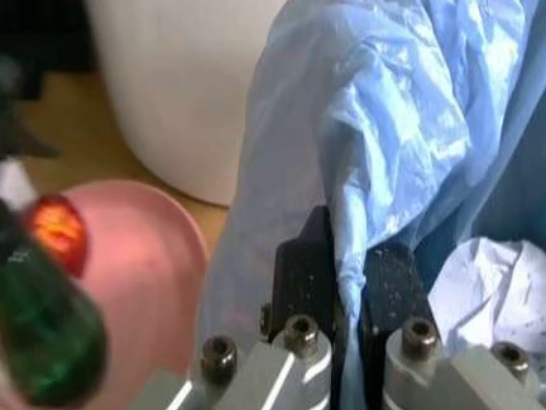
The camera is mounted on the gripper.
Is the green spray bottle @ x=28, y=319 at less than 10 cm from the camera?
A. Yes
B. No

B. No

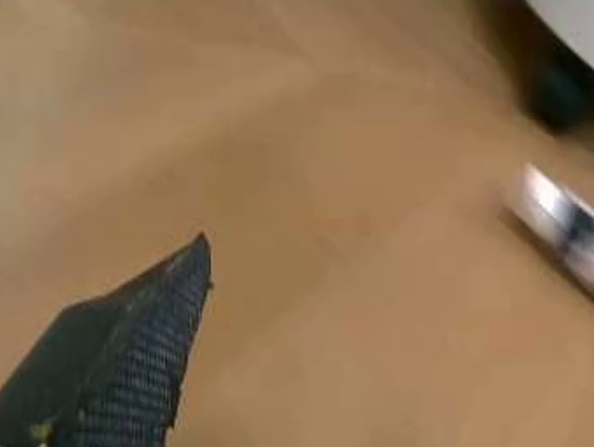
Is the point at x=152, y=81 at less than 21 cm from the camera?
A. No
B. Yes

A. No

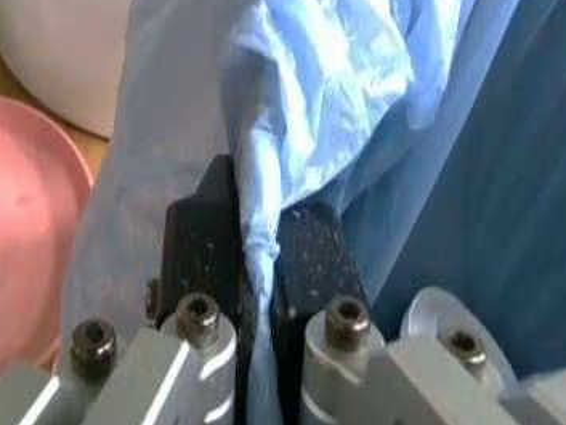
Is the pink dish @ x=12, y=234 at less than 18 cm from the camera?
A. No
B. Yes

A. No

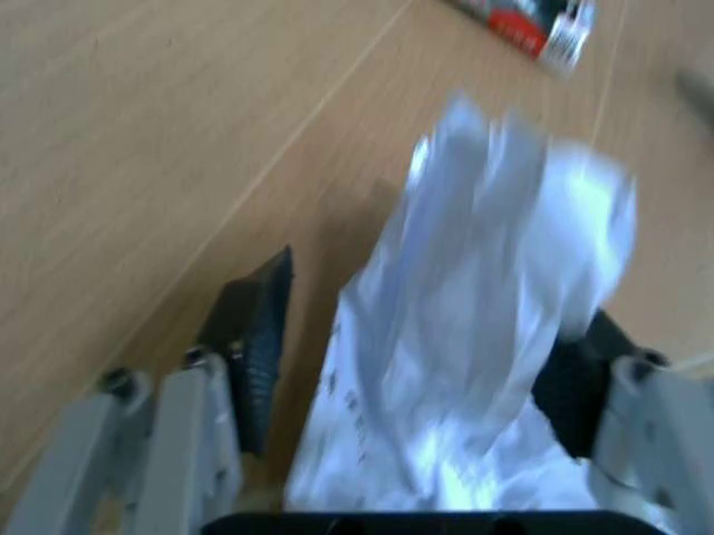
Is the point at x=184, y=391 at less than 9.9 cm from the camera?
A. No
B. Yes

B. Yes

